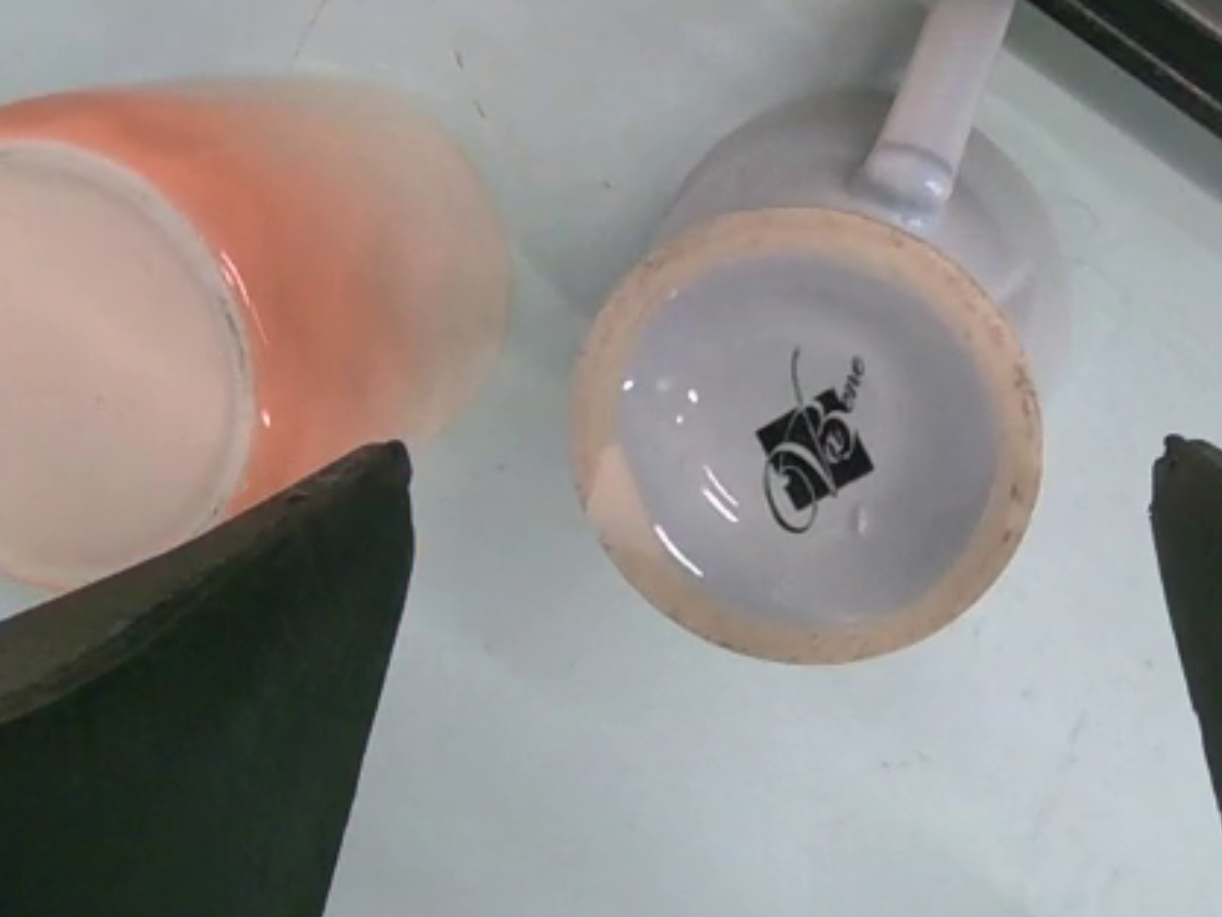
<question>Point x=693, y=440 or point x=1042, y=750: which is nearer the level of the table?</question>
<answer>Point x=1042, y=750 is lower.</answer>
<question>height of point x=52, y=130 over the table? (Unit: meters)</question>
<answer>It's 0.086 m up.</answer>
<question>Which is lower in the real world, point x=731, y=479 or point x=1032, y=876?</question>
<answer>It's point x=1032, y=876.</answer>
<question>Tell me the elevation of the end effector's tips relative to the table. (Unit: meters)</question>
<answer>The drop is 0.119 m.</answer>
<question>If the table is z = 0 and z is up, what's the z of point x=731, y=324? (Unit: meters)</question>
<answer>Its height is 0.092 m.</answer>
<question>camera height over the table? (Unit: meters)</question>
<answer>The camera is at 0.259 m.</answer>
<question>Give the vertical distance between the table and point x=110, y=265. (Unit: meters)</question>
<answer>Its height is 0.089 m.</answer>
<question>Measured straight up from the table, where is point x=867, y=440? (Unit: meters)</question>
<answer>Its height is 0.088 m.</answer>
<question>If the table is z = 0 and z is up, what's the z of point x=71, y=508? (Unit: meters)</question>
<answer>It's 0.089 m up.</answer>
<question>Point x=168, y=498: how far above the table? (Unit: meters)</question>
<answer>Its height is 0.089 m.</answer>
